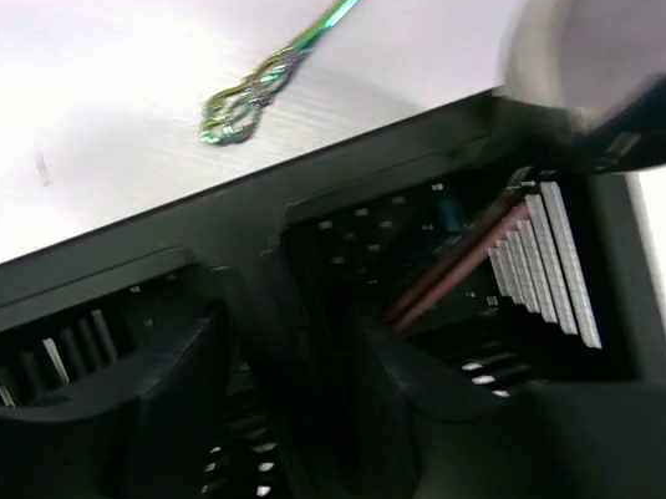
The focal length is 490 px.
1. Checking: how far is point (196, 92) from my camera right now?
23.6 cm
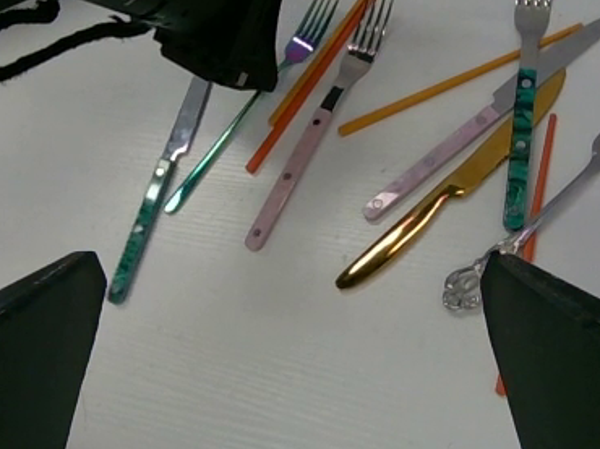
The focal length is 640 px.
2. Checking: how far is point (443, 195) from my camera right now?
42.4 cm
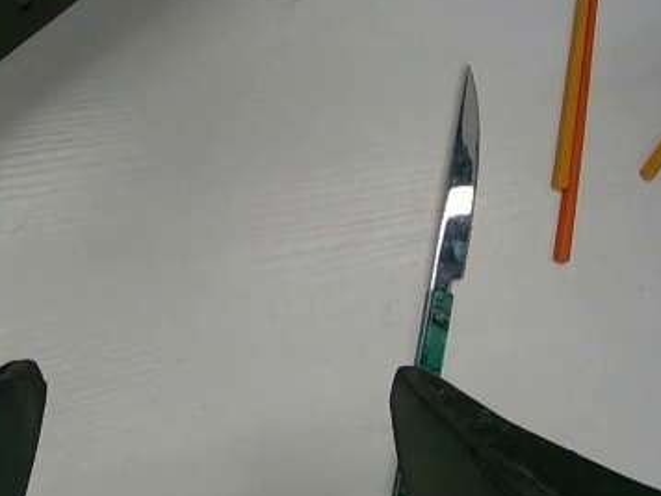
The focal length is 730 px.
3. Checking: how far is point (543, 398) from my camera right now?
39.9 cm
